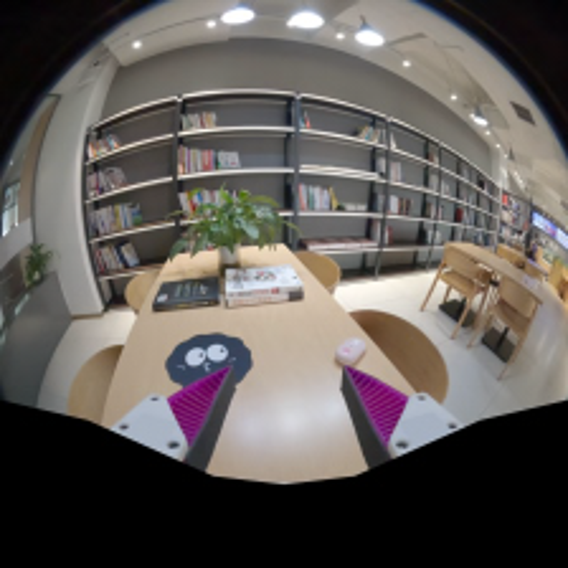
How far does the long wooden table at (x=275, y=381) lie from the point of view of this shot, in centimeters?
45.1

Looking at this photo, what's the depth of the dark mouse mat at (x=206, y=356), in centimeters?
50.8

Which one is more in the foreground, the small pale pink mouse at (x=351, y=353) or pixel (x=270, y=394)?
pixel (x=270, y=394)

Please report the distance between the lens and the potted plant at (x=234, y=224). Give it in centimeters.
78.0

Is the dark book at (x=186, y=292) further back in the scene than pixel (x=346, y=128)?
no

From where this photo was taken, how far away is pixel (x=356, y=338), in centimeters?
58.4

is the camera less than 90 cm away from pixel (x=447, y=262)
no

